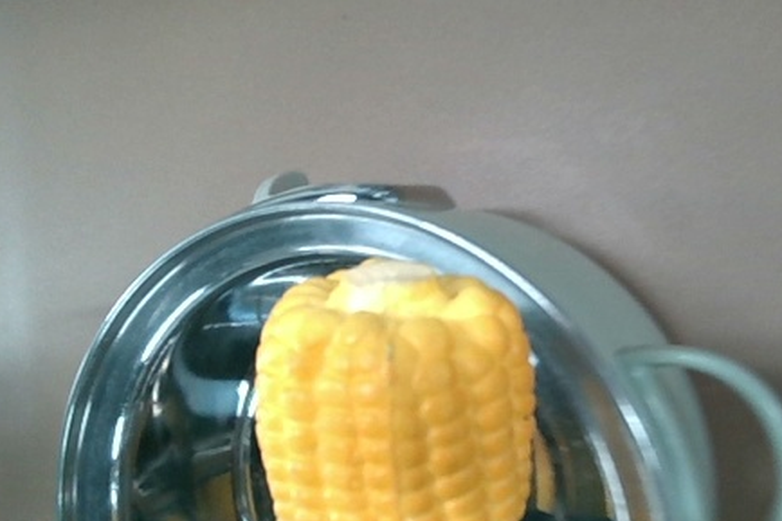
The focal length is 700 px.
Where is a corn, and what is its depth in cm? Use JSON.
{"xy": [397, 451], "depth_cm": 10.8}
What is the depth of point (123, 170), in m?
0.43
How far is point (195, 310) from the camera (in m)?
0.23
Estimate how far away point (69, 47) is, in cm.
44.4
